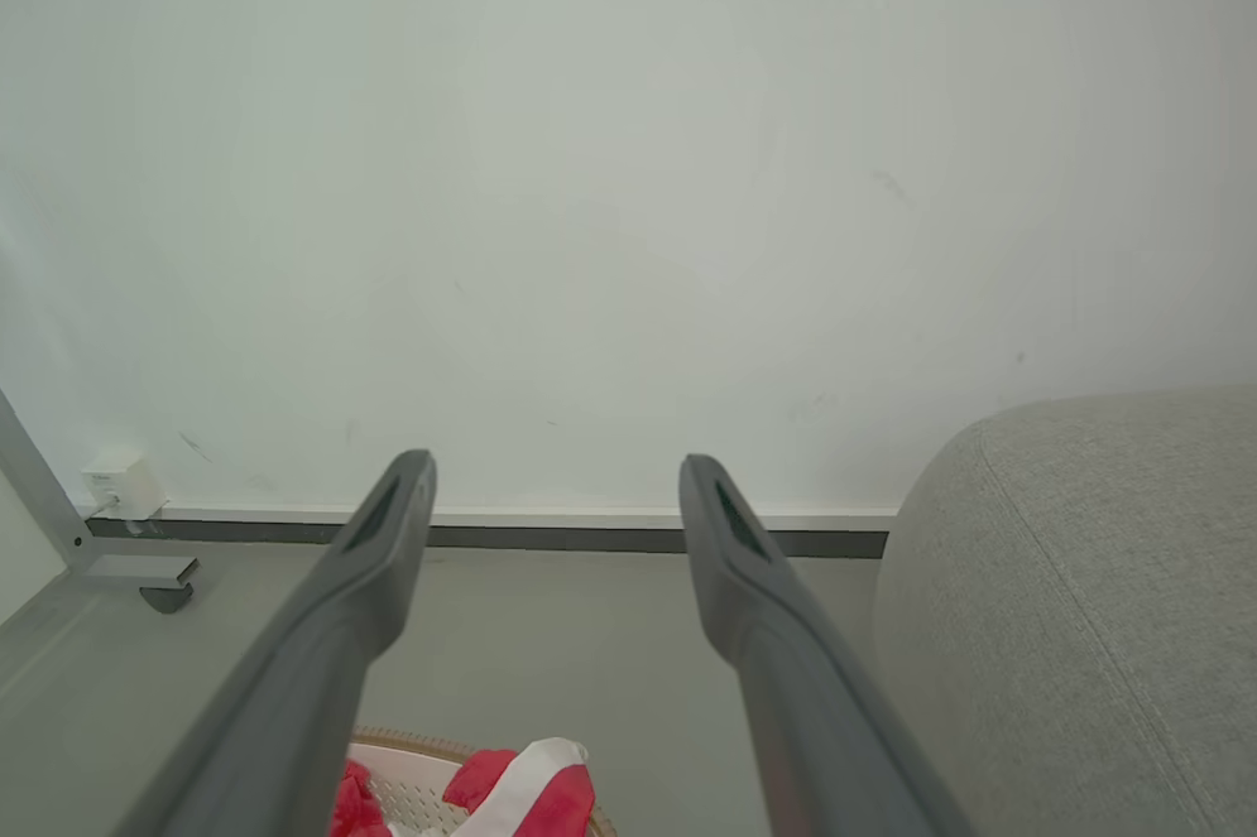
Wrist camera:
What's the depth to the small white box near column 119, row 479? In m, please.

I'd estimate 0.897 m.

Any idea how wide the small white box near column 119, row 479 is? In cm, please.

Best guess: 9.8 cm.

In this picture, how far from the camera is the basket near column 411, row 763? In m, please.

Roughly 0.466 m.

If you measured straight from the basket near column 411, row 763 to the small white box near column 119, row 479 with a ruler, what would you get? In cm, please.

Looks like 71.6 cm.

